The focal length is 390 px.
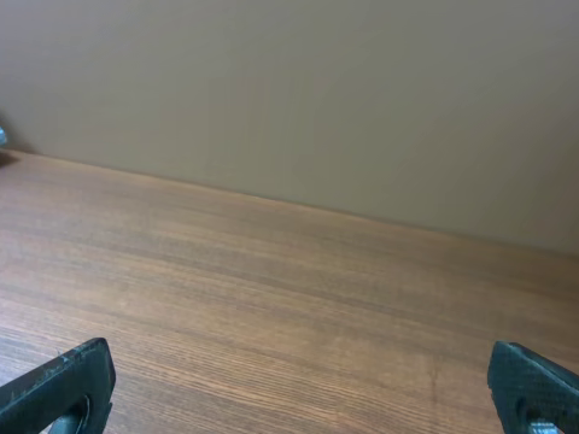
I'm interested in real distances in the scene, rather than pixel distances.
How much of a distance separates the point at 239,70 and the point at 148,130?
191 mm

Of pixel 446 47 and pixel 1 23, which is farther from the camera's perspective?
pixel 1 23

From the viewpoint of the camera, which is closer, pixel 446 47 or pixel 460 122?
pixel 446 47

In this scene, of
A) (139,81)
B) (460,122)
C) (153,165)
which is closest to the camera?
(460,122)

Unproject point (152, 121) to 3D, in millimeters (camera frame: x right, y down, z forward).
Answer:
(-219, -154, 640)

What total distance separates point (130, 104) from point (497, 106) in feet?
1.79

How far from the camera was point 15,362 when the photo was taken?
316 mm

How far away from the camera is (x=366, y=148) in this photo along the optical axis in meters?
0.58

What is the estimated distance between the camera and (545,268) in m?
0.53

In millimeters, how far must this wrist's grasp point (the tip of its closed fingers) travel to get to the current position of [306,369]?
259

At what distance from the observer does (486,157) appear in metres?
0.54

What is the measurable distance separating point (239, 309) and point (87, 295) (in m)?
0.15

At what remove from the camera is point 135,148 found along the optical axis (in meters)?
0.67

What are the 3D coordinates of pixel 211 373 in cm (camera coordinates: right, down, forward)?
(-6.3, 12.8, 32.3)

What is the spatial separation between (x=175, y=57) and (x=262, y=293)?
38.1 centimetres

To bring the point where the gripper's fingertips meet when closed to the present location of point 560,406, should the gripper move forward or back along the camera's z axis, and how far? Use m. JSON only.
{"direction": "back", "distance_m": 0.026}

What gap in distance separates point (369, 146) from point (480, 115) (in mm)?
156

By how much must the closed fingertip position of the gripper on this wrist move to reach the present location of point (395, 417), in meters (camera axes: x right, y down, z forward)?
(0.077, 0.121, 0.204)

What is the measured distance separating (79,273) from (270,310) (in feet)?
0.69

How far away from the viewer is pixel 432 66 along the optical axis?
50.2 centimetres

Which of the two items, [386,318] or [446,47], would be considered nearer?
[386,318]

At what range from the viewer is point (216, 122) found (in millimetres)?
614

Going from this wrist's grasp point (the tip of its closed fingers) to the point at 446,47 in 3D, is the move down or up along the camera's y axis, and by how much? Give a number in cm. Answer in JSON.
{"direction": "up", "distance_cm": 25.1}

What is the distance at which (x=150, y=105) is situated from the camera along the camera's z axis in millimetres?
629

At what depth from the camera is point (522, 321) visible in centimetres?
41.9

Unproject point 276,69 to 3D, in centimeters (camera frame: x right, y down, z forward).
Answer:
(-1.7, -20.9, 55.4)

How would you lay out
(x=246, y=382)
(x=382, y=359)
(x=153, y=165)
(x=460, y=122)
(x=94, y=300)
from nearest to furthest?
(x=246, y=382)
(x=382, y=359)
(x=94, y=300)
(x=460, y=122)
(x=153, y=165)
